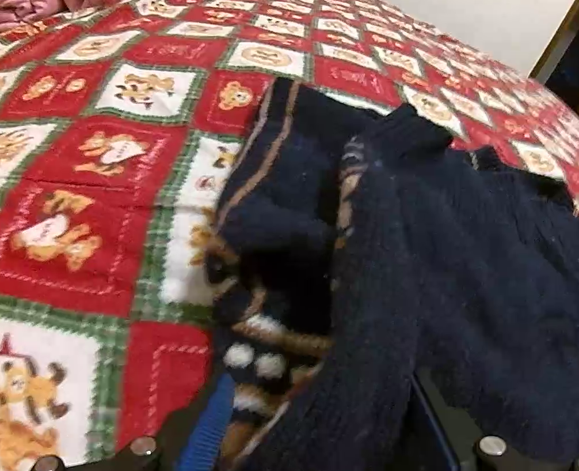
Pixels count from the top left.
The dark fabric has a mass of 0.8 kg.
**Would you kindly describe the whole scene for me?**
A crumpled dark navy cloth with some tan and white markings lies on a cover with red and white squares, green borders and small bear-like figures. Parts of a gripper, including a blue piece and shiny round fasteners, show along the bottom edge.

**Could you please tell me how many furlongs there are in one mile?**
8 furlongs

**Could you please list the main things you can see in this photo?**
A crumpled piece of dark fabric, a patterned cover beneath it, and parts of a gripper at the bottom edge.

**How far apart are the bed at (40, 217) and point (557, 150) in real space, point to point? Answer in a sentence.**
The 3D distance between the bed at (40, 217) and point (557, 150) comes to 0.686m.

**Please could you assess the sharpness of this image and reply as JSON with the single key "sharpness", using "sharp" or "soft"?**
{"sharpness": "soft"}

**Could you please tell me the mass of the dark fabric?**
0.8 kg

